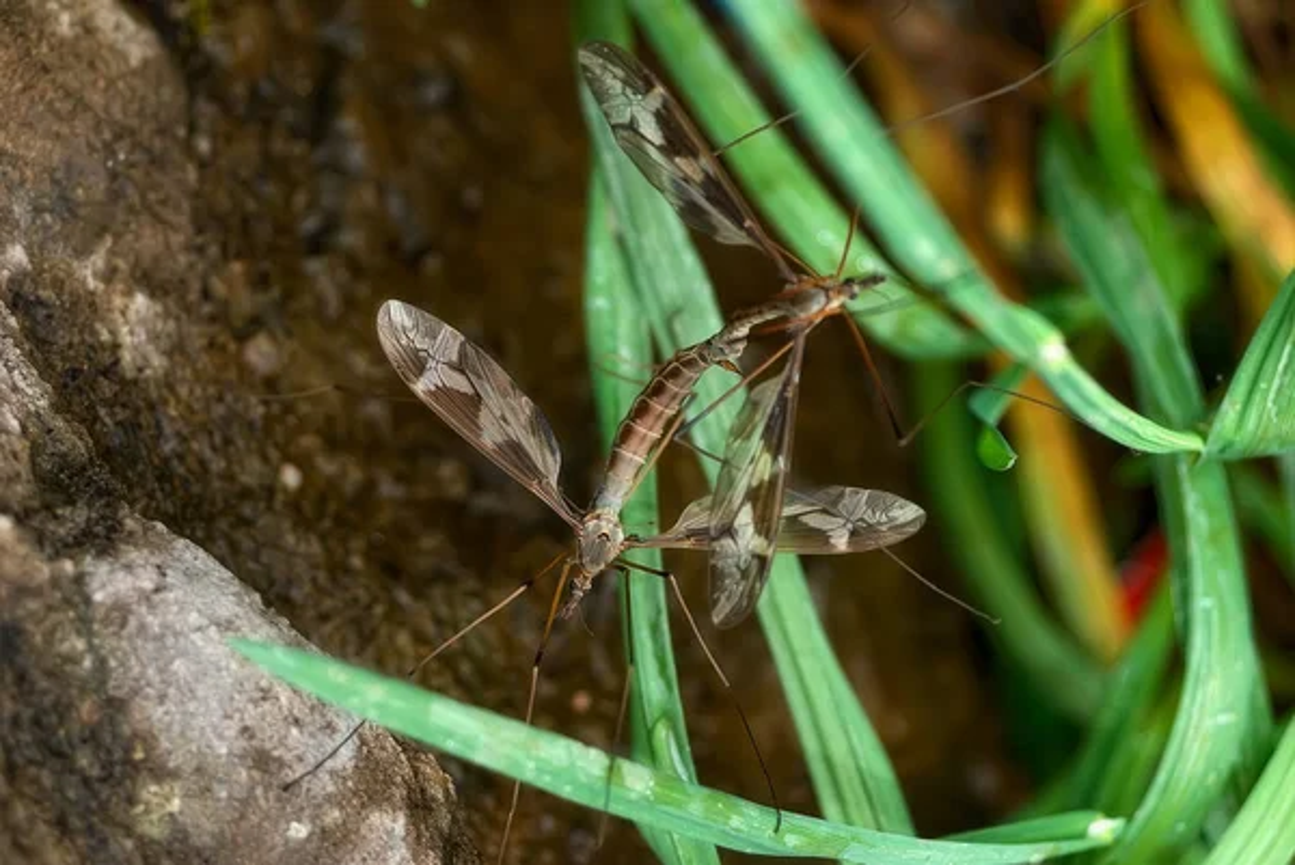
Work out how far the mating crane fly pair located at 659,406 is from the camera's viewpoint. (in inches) 6.1 in
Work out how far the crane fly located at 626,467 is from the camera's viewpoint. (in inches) 6.2 in
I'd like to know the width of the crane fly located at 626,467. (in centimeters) 4.1 cm
